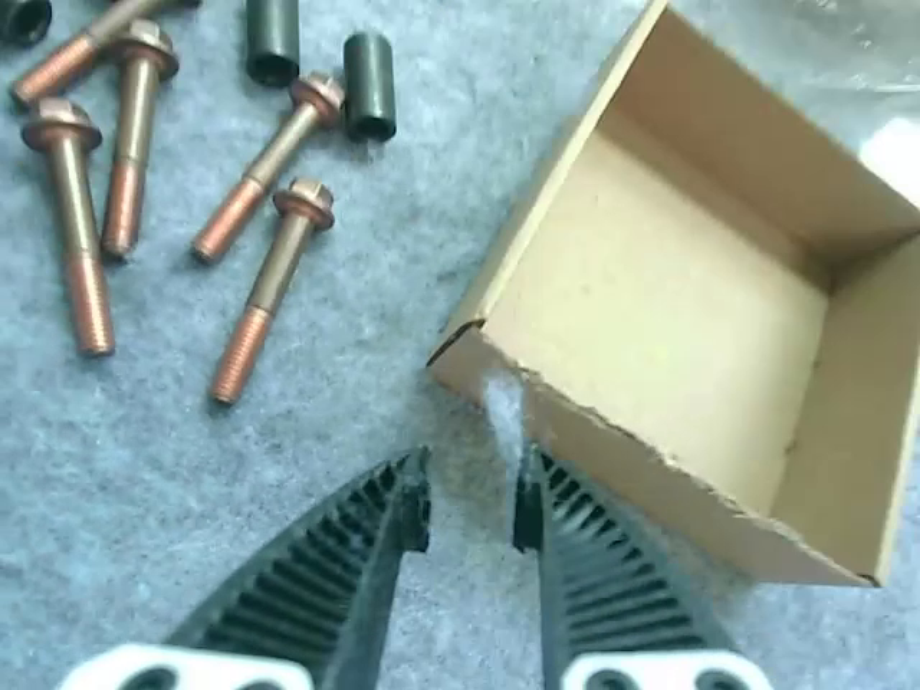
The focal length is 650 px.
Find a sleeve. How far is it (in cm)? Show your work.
Location: (370, 85)
Edge pixels: (370, 32), (370, 140)
Span in the image = 140 - 32 = 108 px
True span: about 3.7 cm
Distance = focal length * true span / span in the image = 650 * 3.7 / 108 = 22.3 cm
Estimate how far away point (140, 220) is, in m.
0.199
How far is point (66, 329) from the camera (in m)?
0.185
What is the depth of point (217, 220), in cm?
20.1
